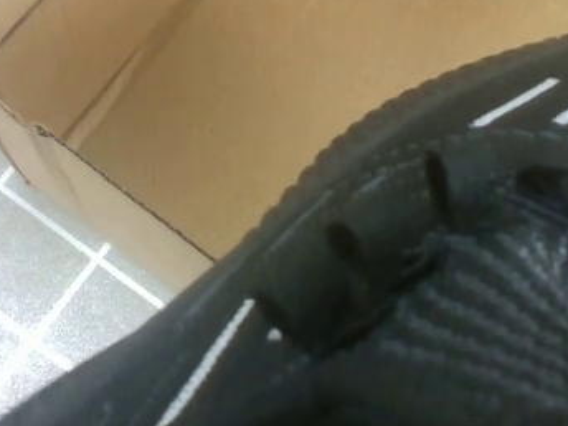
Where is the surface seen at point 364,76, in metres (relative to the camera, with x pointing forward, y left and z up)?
(0.394, -0.031, 0.053)

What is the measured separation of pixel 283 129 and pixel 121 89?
0.213ft

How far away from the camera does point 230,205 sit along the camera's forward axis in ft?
1.239

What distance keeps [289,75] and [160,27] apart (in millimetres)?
54

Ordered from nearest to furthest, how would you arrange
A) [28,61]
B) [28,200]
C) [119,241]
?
[28,61]
[119,241]
[28,200]

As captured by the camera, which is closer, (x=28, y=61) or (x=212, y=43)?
(x=28, y=61)

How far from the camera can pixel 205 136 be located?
38.4cm

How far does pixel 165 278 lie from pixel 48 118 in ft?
0.229

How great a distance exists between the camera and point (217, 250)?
373 mm

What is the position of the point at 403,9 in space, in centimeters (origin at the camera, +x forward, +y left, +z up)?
(40.3, -4.7, 8.1)

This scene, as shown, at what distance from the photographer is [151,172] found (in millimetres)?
379

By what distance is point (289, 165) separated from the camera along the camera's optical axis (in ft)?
1.256

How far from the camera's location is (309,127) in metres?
0.387

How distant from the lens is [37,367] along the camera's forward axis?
1.193 ft

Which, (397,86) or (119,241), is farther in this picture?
(397,86)

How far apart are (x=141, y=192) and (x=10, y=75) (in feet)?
0.314

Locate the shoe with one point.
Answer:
[506,293]

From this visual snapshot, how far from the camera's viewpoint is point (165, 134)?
0.383m
